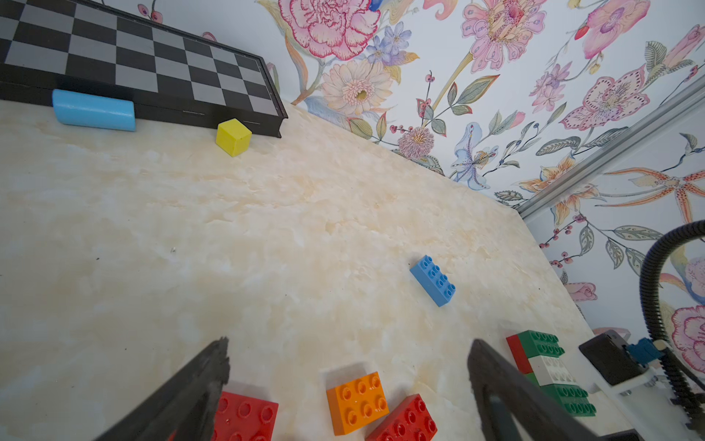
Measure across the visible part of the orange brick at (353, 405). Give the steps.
Actual size ≈ 5.0 cm
Opposite edges: (330, 414), (383, 394)
Size in the image = √((383 − 330)² + (414 − 394)²) = 57 px
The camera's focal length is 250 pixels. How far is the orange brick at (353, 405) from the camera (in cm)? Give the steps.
Distance from the camera = focal length × actual size / size in the image = 250 × 5.0 / 57 = 21.9 cm
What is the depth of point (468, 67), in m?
0.481
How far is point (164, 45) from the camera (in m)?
0.334
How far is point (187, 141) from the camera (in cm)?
30.9
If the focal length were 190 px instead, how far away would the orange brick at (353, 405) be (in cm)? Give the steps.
Distance from the camera = focal length × actual size / size in the image = 190 × 5.0 / 57 = 16.7 cm
